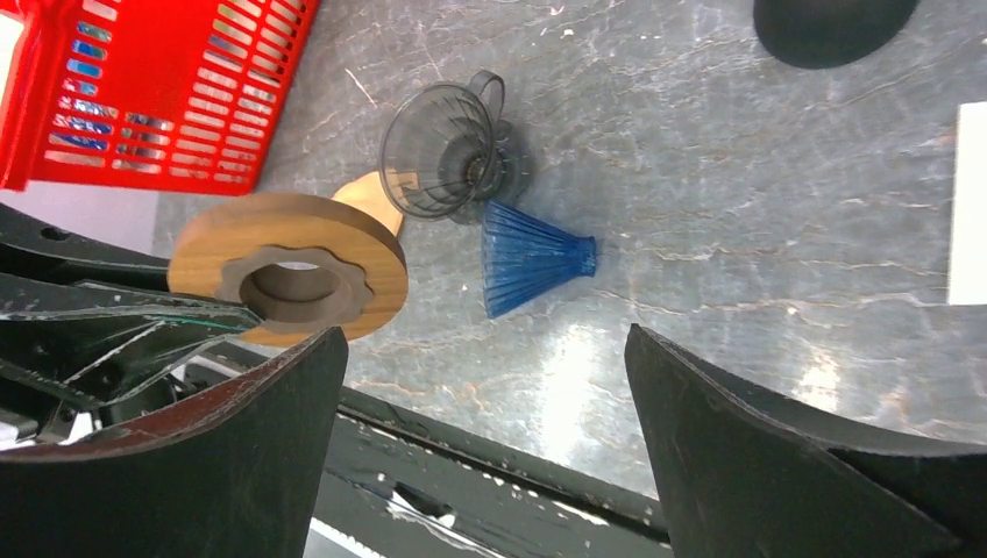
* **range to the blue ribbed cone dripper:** 14.2 inches
